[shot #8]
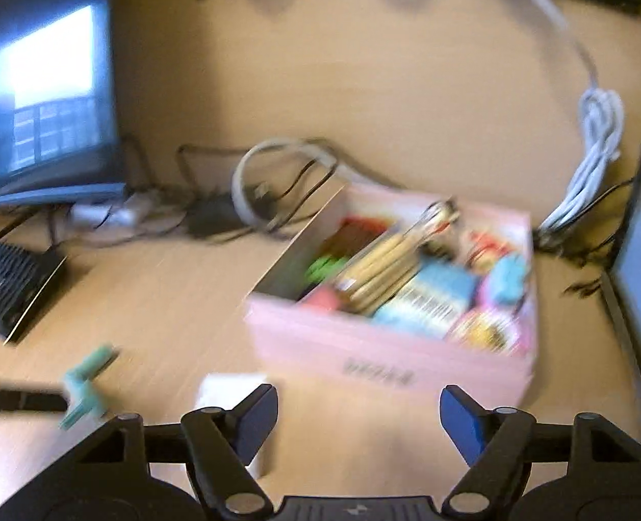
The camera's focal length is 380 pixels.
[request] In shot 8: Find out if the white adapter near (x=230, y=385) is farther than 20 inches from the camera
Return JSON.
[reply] {"result": false}
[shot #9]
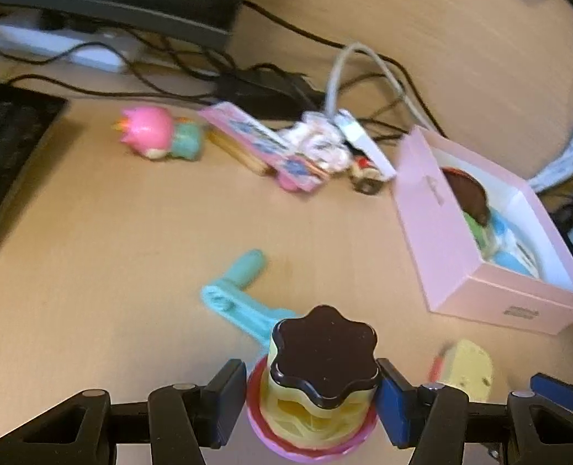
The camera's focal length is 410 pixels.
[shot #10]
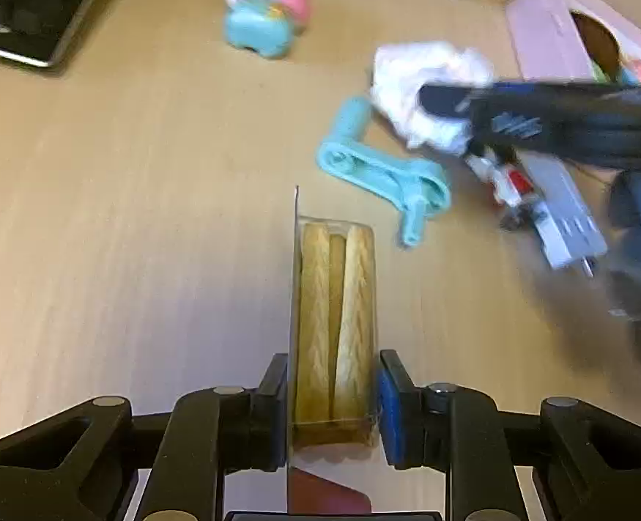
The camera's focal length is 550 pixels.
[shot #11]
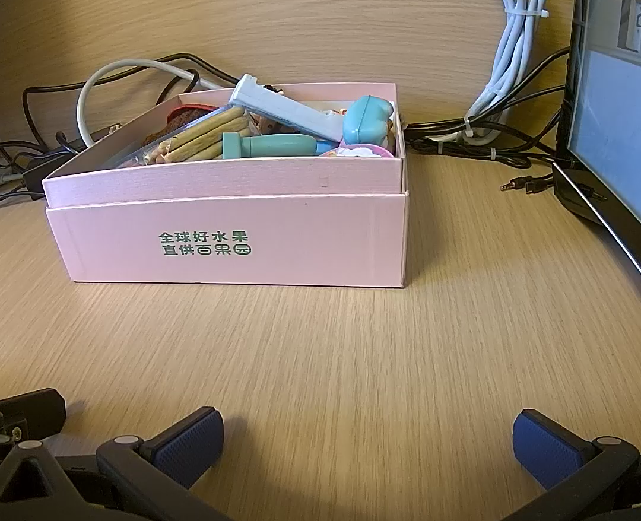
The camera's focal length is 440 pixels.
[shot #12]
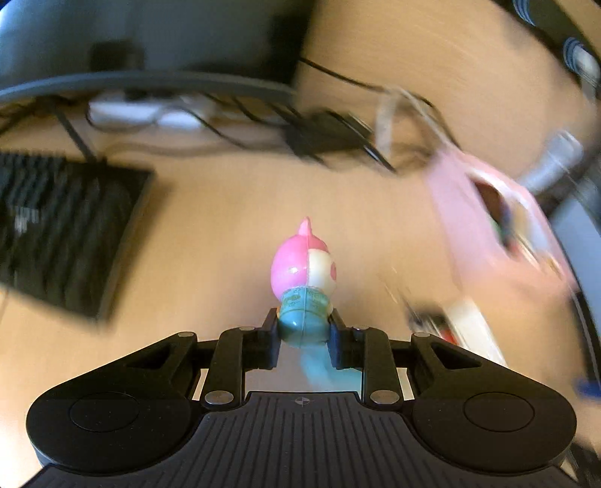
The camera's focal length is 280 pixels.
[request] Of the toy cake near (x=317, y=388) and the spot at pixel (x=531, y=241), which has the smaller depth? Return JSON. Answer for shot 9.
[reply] {"result": "toy cake near (x=317, y=388)"}
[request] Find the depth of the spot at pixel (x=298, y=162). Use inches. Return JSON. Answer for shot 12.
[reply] {"result_in": 11.3}
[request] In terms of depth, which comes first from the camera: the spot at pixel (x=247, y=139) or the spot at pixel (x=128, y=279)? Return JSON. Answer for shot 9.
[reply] {"result": "spot at pixel (x=128, y=279)"}
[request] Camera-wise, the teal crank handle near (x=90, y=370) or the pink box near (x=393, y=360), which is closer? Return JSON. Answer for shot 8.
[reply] {"result": "pink box"}
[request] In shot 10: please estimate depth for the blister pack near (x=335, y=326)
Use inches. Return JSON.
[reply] {"result_in": 5.5}
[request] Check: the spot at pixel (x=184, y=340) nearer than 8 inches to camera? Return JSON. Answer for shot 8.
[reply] {"result": false}
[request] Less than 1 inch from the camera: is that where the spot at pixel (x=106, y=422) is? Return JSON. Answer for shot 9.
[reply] {"result": false}
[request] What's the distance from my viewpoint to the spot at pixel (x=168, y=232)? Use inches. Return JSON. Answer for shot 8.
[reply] {"result_in": 19.0}
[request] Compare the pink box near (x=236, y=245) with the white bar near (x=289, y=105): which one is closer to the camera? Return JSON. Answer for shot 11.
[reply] {"result": "pink box"}
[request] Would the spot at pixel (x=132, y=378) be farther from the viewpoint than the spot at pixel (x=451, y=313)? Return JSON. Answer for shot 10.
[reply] {"result": false}
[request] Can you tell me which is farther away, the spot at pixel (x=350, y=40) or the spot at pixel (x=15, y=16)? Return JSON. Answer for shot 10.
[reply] {"result": "spot at pixel (x=350, y=40)"}
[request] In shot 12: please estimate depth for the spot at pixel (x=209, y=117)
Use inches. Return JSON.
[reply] {"result_in": 11.7}
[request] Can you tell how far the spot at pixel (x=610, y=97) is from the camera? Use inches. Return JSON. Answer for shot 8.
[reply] {"result_in": 9.8}
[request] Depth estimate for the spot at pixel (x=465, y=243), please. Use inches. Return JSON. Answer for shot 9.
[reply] {"result_in": 11.8}
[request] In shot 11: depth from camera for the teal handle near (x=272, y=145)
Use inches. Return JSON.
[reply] {"result_in": 9.4}
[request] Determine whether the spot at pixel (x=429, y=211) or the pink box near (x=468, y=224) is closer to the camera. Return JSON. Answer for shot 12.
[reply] {"result": "pink box near (x=468, y=224)"}
